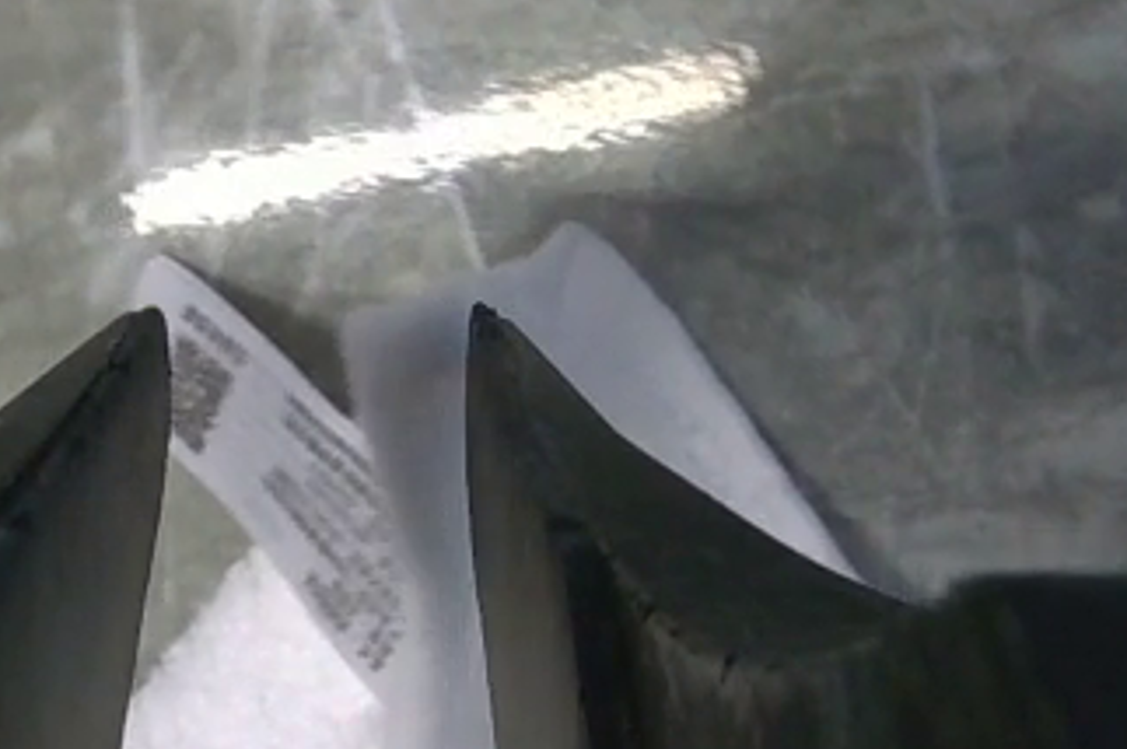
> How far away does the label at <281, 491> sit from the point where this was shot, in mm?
Its depth is about 218 millimetres.
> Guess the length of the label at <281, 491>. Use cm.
Maybe 6.9 centimetres.
